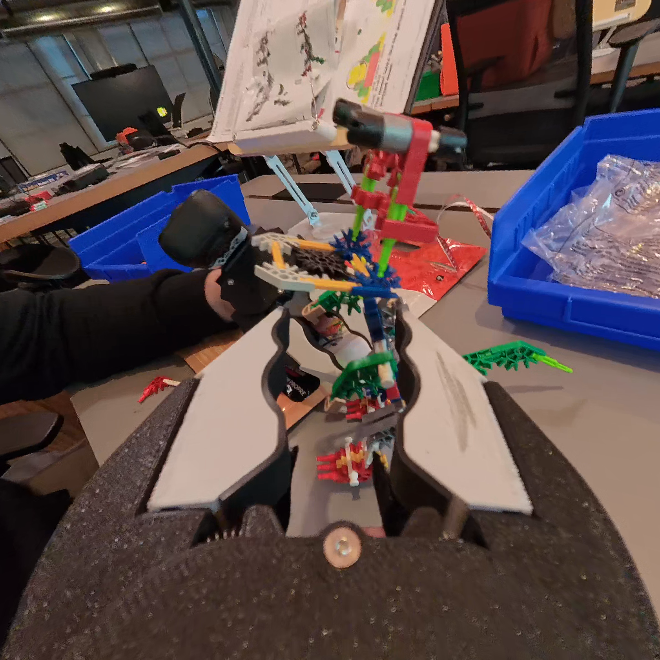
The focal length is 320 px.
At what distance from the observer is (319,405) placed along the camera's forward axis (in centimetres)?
29.3

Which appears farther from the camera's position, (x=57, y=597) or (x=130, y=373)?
(x=130, y=373)

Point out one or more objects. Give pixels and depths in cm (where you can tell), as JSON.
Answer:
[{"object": "blue bin", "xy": [596, 294], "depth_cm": 23.0}, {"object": "grey table", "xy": [604, 437], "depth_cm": 20.1}, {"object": "clear bag", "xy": [640, 229]}, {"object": "rod-and-connector toy model", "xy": [365, 278], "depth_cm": 15.3}]

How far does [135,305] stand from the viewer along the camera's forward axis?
37.8 centimetres

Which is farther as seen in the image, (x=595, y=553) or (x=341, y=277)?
(x=341, y=277)

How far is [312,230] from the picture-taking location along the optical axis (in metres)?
0.620

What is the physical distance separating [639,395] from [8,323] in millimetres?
593

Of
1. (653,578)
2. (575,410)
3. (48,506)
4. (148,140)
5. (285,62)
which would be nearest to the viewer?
(653,578)

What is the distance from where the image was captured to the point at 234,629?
41 millimetres

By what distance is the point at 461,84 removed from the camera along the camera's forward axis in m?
1.296

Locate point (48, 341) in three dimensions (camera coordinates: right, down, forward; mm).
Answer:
(-321, 14, 381)

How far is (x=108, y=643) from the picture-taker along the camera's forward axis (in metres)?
0.041

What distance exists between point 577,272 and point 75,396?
573 millimetres

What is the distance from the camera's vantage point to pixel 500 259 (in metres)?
0.279

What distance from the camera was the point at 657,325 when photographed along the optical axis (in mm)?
209

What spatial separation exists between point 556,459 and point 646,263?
0.286 m

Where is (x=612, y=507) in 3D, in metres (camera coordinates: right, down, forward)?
(0.166, 0.104, 0.172)

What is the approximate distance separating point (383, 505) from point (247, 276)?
0.201 metres
